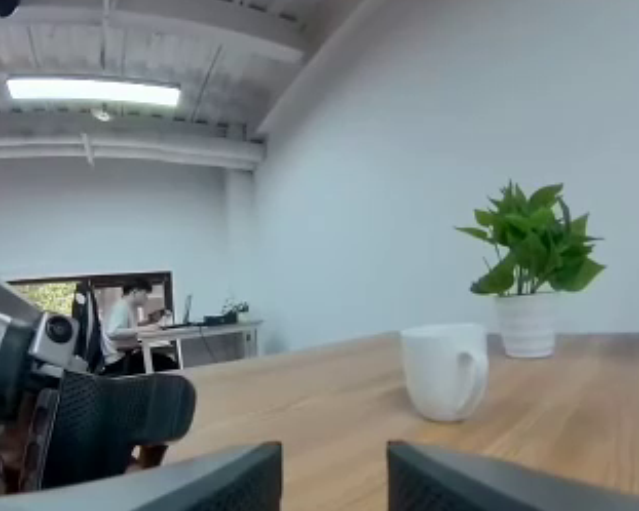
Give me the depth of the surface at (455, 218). 4.3 feet
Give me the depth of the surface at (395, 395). 1.1 feet
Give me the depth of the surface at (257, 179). 10.2 feet
